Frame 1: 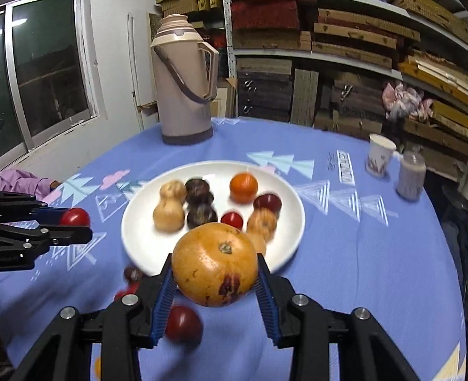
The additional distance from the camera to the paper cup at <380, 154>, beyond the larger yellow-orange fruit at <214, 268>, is 312 millimeters.
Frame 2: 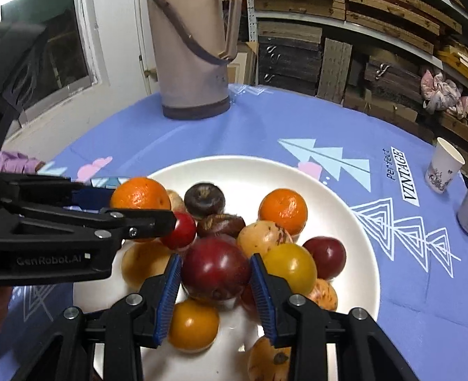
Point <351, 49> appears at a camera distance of 878 millimeters.
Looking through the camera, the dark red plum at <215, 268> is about 99 millimeters away.
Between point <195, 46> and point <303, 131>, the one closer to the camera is point <195, 46>.
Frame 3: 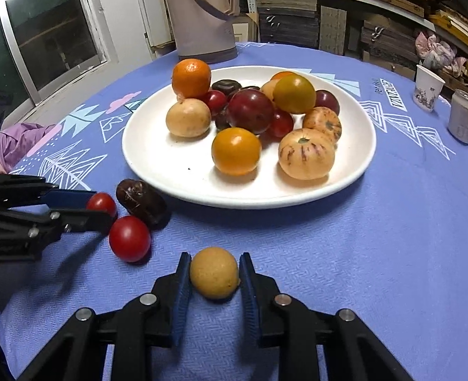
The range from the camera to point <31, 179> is 134 millimeters.
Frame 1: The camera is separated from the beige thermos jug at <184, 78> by 484 millimeters.
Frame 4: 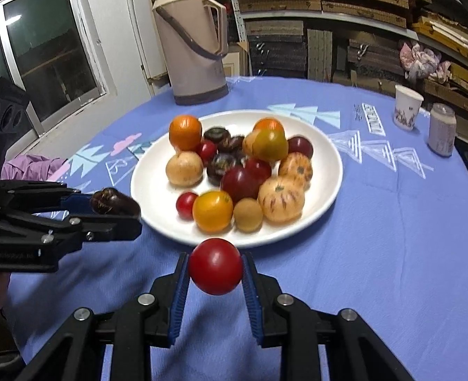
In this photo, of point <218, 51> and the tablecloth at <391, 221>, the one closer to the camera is the tablecloth at <391, 221>.
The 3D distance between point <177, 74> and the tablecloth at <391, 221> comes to 550 millimeters.
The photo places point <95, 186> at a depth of 310 millimeters.
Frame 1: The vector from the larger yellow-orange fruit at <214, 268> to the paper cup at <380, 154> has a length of 482 millimeters.
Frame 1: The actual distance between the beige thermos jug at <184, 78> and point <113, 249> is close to 434 millimeters.
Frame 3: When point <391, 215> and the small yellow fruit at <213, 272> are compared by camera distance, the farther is point <391, 215>.
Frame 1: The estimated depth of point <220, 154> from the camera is 509 millimeters.
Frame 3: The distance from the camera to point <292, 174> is 150 millimeters.
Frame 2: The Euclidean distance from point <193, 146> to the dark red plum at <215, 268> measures 269 millimeters.
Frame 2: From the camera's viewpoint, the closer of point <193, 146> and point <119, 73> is point <193, 146>.
